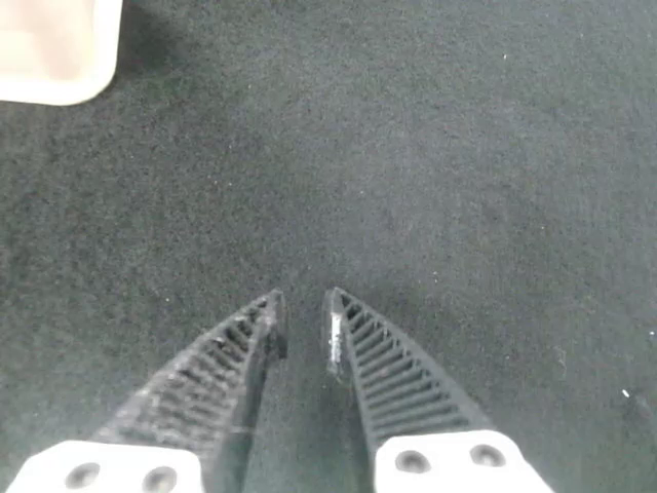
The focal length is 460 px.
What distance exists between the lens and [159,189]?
0.162 m

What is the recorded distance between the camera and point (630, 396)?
181mm

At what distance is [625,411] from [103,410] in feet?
0.614

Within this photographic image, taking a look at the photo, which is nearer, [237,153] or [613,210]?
[237,153]

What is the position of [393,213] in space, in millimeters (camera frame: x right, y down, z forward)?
(27, -10, 179)

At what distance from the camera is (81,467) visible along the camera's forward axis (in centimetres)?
7.2

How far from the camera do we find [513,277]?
0.602ft

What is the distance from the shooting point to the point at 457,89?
0.201 m

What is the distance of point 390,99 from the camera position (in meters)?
0.192

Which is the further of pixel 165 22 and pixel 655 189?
pixel 655 189

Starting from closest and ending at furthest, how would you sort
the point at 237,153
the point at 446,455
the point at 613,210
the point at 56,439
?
the point at 446,455, the point at 56,439, the point at 237,153, the point at 613,210

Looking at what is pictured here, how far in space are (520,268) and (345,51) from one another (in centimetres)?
11.3

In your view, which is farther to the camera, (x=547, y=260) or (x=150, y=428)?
(x=547, y=260)

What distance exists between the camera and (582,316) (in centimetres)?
18.5

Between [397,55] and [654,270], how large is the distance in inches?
5.59

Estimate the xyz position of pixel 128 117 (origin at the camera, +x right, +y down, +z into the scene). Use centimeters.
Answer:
(-6.9, -4.3, 16.7)

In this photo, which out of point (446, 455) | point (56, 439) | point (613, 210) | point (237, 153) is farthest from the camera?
point (613, 210)

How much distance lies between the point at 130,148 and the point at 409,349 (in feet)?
0.392

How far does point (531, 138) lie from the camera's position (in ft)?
0.664

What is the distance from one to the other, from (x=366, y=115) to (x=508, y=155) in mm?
63

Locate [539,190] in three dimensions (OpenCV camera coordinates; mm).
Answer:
(91, -21, 196)

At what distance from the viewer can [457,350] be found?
171 mm

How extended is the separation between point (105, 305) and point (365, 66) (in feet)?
0.443
